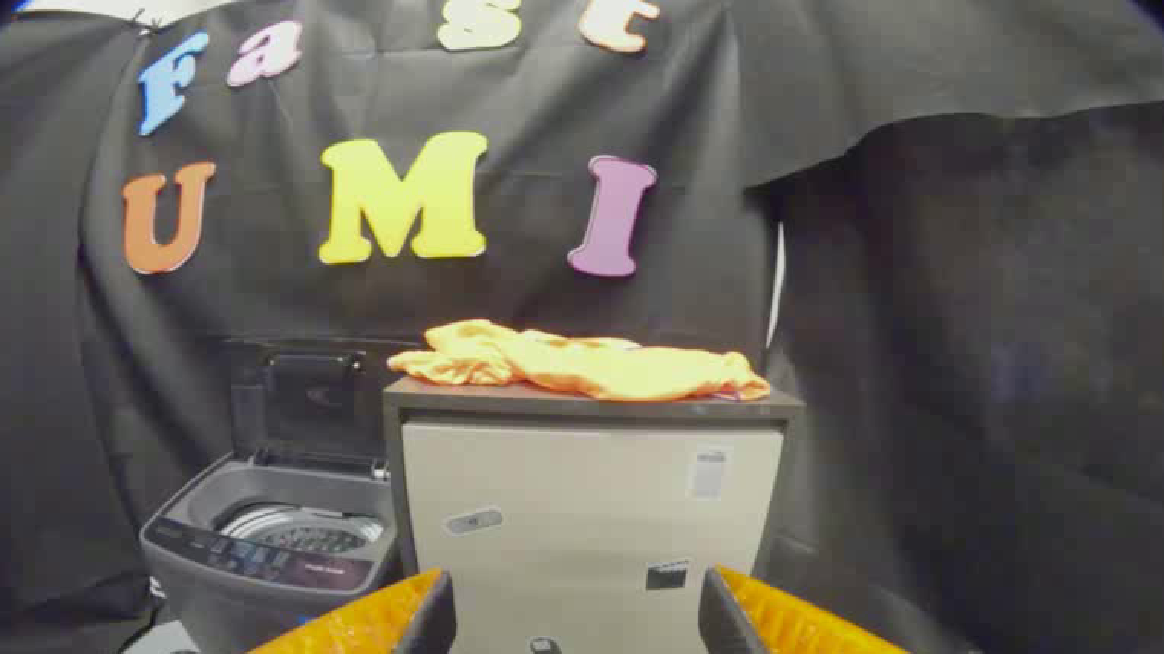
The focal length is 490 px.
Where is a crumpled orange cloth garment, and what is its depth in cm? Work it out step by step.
Pixel: (581, 363)
Edge pixels: (420, 350), (762, 377)
Span in pixels = √((762 − 420)² + (377 − 350)²) = 343 px
Actual span ≈ 34.8 cm
Distance from the camera = focal length × actual span / span in pixels = 490 × 34.8 / 343 = 49.7 cm
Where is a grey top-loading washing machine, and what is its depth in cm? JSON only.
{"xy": [276, 556], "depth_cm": 49.0}
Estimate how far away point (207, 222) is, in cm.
82.9
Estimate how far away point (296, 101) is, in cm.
79.0
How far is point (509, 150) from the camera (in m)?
0.915
